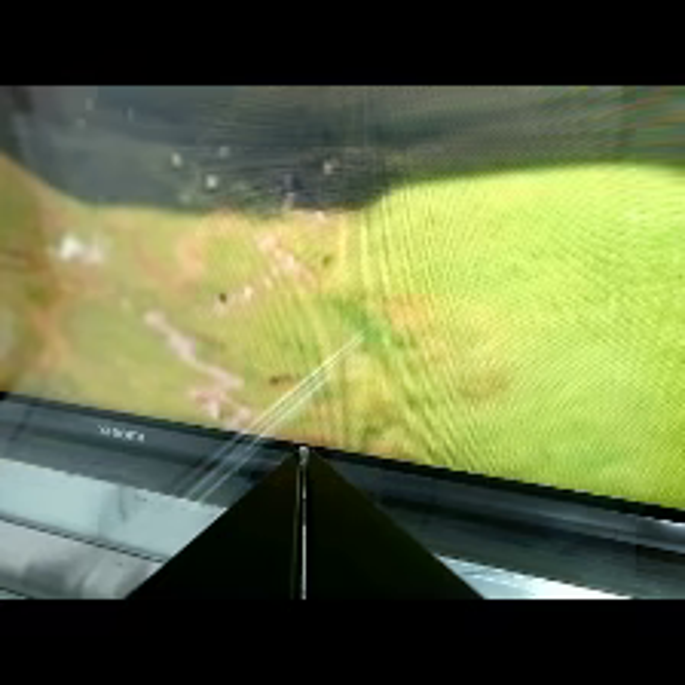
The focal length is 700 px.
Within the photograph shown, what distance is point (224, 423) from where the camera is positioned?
1.192ft

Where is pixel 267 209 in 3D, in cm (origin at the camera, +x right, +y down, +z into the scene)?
(-1.3, -7.6, 31.1)

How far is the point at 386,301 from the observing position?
0.303 meters

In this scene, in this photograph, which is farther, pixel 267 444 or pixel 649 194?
pixel 267 444

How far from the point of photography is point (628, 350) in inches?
10.62

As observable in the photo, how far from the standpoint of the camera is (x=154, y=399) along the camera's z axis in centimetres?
37.7

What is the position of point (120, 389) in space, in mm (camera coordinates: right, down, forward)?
(-97, 5, 385)

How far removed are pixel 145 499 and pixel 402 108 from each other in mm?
256

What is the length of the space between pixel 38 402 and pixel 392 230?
0.242 meters

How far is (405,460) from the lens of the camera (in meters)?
0.327

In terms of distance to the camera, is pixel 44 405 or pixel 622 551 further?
pixel 44 405

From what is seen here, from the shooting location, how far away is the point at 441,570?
14.9 cm

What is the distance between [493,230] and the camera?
27.4cm

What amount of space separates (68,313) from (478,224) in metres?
0.223

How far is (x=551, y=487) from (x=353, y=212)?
0.145m

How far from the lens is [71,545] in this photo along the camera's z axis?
1.473ft

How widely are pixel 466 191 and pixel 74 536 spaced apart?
0.320 m

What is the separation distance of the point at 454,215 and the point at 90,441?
247mm

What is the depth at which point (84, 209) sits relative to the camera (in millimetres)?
352

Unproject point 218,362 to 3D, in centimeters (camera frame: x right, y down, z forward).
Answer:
(-3.9, -0.9, 35.1)

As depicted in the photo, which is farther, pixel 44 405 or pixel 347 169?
pixel 44 405
